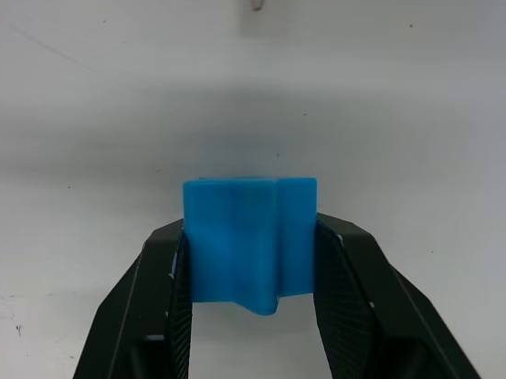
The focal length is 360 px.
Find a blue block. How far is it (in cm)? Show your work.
Position in the image: (250, 248)
Edges: (249, 178), (251, 310)
Span in pixels = √((251 − 249)² + (310 − 178)²) = 132 px
True span ≈ 2.9 cm
Depth = focal length × true span / span in pixels = 360 × 2.9 / 132 = 7.9 cm
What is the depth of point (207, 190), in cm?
8.2
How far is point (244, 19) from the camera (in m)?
0.10
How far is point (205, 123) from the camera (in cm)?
9.9
